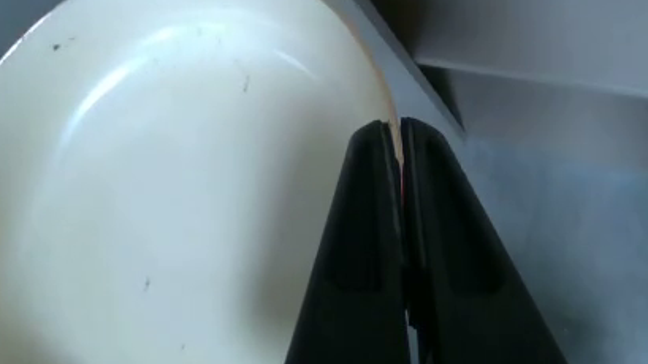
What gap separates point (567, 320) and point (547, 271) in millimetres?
85

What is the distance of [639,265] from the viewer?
79.6 cm

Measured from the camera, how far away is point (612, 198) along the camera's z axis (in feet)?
2.73

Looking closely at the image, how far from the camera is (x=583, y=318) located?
2.738ft

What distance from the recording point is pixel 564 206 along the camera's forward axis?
0.88 m

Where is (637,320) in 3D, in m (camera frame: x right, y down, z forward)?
(0.495, 0.219, 0.789)

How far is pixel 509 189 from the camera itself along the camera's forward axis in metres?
0.93

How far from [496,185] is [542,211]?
91 mm

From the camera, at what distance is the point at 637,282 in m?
0.80

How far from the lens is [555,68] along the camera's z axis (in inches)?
21.58

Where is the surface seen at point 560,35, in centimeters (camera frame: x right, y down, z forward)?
(26.1, -16.1, 54.1)

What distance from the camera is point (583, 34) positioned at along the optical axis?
529 millimetres

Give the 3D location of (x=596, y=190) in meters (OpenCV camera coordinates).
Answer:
(0.464, 0.015, 0.846)

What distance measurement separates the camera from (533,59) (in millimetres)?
555
